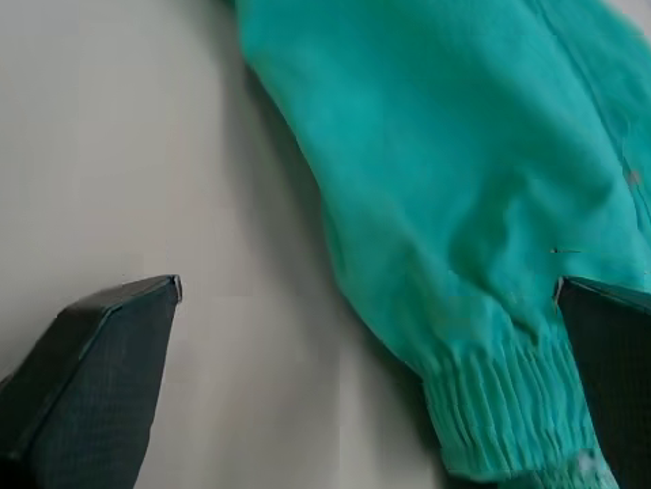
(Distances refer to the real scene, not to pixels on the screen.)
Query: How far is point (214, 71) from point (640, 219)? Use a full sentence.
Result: In the real scene, point (214, 71) and point (640, 219) are separated by 15.8 cm, point to point.
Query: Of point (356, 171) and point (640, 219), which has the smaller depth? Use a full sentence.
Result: Measured from the camera, the closer of point (356, 171) and point (640, 219) is point (356, 171).
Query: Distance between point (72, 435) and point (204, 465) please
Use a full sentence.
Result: The real-world distance between point (72, 435) and point (204, 465) is approximately 4.7 cm.
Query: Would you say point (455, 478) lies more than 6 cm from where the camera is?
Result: Yes.
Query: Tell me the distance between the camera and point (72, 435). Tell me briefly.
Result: The distance from the camera to point (72, 435) is 6.2 cm.
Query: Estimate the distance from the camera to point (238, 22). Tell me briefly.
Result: From the lens, point (238, 22) is about 15.4 cm away.
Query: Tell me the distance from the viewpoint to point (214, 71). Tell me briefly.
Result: The depth at point (214, 71) is 14.8 cm.
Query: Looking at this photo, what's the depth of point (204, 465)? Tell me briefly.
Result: Point (204, 465) sits 10.4 cm from the camera.
